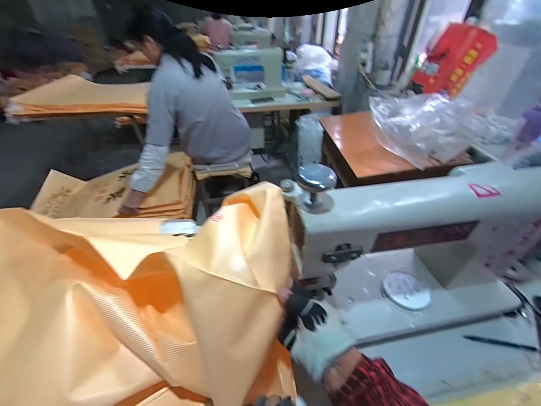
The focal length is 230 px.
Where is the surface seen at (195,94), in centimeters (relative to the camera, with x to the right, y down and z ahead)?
(-35.0, -50.7, 109.5)

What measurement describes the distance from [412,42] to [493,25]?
15.36 inches

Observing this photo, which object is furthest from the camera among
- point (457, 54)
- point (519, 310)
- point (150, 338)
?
point (457, 54)

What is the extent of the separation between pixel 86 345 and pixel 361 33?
2.31 m

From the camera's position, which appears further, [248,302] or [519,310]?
[519,310]

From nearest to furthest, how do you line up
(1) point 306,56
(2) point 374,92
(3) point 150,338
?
1. (3) point 150,338
2. (2) point 374,92
3. (1) point 306,56

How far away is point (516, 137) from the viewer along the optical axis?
33.35 inches

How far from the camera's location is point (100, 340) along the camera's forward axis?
1.183 feet

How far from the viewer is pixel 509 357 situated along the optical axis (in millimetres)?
451

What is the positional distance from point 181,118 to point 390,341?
115.8 centimetres

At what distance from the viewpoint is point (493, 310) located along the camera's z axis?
49.1 centimetres

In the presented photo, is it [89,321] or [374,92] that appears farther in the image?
[374,92]

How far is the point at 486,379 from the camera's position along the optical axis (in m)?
0.43

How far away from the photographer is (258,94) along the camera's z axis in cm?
176.4

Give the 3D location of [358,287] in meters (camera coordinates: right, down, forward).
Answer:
(0.187, 0.178, 0.493)

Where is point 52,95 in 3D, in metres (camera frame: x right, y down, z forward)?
(-1.438, -0.710, 1.546)

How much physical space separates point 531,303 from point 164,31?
151.8 centimetres

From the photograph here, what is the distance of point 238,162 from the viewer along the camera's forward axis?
1409 millimetres

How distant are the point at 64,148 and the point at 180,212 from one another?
124.2cm

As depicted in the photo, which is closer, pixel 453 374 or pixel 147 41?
pixel 453 374

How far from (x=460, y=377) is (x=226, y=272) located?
0.48 m

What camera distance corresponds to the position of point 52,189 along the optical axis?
1511 millimetres

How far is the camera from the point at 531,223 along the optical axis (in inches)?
14.90
